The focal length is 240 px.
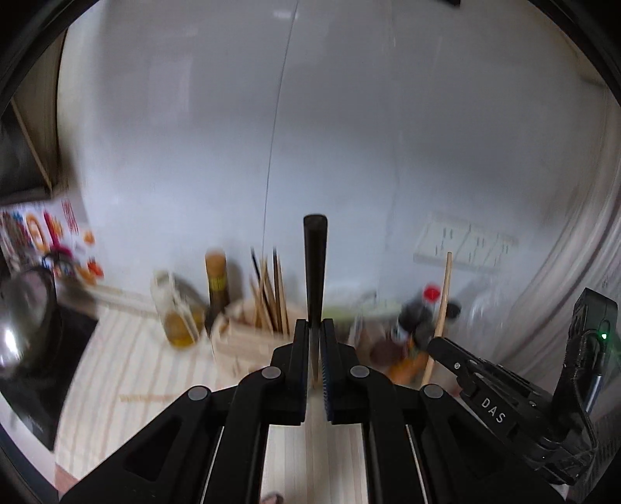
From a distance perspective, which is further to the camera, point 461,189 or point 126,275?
point 126,275

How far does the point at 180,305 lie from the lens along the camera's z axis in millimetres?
371

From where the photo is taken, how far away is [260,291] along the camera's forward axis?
31.1 centimetres

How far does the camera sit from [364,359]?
0.410 m

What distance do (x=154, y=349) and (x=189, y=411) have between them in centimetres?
51.5

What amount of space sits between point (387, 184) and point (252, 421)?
33.1 centimetres

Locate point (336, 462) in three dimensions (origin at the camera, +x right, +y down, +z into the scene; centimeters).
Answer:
(4.5, 37.3, 33.0)

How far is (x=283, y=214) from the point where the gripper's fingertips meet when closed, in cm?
24.7

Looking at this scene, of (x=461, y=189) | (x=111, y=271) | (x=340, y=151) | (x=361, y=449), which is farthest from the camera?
(x=111, y=271)

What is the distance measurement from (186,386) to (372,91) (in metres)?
0.595

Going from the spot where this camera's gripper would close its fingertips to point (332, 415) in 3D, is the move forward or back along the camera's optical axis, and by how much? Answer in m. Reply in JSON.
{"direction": "back", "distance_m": 0.063}

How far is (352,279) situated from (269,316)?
180mm

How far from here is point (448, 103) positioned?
0.231 metres

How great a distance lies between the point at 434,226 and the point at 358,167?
6.71 inches

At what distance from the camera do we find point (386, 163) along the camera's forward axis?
0.973ft

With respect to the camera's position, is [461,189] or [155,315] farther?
[155,315]

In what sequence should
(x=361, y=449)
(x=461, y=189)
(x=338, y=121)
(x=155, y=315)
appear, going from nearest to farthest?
(x=338, y=121)
(x=461, y=189)
(x=361, y=449)
(x=155, y=315)

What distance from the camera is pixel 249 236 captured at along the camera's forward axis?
0.372m

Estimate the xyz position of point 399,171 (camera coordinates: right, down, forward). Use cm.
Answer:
(12.3, -13.2, 30.3)

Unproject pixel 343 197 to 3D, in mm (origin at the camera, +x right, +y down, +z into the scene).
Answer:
(44, -96, 331)

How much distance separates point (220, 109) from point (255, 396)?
1.035ft

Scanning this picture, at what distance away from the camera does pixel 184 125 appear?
249 mm

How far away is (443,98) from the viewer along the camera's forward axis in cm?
22.7

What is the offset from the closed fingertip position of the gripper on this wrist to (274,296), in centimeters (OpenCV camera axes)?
(-5.2, 0.9, 19.3)

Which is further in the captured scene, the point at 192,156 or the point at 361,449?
the point at 361,449

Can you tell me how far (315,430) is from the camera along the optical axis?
38.0 cm

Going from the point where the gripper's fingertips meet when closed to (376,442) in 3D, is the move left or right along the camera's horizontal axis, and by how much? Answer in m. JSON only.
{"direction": "right", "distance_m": 0.016}
